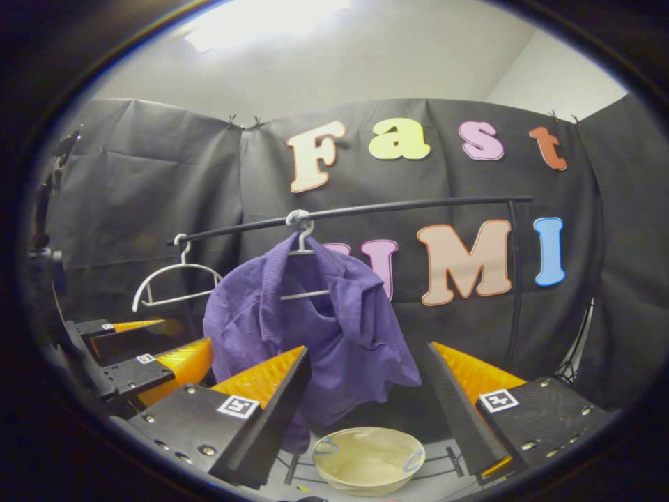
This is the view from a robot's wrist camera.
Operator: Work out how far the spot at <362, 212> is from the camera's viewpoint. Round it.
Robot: 43cm.
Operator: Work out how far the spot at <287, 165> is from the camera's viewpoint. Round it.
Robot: 86cm.
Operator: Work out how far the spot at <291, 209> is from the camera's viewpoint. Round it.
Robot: 85cm.
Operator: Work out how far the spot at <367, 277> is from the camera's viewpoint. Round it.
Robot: 48cm.
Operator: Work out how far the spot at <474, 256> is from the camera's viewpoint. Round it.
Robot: 63cm.
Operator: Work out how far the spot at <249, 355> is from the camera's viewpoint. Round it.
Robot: 31cm.
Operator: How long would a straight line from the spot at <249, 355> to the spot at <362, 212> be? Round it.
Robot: 36cm.
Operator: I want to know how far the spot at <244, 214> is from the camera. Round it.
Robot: 80cm.
